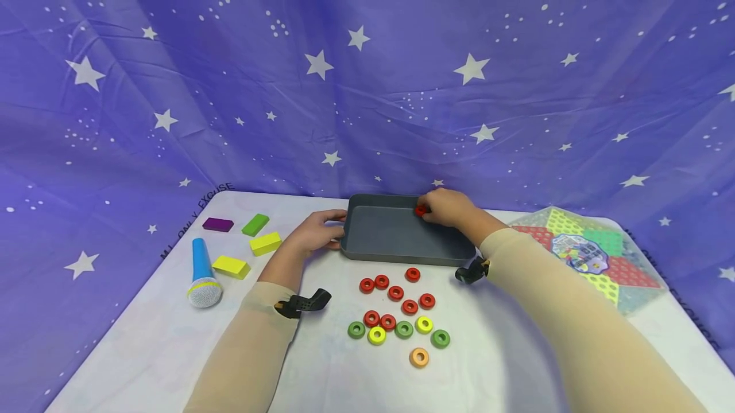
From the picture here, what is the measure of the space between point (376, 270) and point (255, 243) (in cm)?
25.1

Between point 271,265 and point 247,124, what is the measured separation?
0.32 m

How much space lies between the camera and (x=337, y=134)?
0.53 meters

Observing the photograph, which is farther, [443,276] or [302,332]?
[443,276]

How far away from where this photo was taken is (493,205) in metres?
0.64

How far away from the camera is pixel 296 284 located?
17.56 inches

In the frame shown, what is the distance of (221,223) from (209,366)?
0.35 m

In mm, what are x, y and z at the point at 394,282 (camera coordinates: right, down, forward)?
(53, 161, 505)

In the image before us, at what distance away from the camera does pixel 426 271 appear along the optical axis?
0.53 m

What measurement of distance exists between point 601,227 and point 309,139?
681mm

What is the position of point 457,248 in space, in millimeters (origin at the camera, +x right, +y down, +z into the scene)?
(194, 97, 558)

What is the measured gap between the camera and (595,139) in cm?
46.5

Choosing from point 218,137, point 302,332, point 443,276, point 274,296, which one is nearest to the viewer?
point 274,296

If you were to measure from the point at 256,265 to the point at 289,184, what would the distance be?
244 mm

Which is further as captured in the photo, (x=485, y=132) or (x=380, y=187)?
(x=380, y=187)

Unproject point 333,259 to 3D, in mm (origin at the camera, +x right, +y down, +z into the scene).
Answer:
(-69, 122, 540)

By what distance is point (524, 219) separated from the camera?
0.61 m

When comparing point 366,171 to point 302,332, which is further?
point 366,171

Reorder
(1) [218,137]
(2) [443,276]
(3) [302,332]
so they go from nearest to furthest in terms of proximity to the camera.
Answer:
(3) [302,332] < (2) [443,276] < (1) [218,137]

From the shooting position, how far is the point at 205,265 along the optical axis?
51.7 centimetres

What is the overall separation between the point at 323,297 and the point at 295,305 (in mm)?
44

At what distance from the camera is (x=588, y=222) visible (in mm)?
601

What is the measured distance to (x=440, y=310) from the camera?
0.47 m
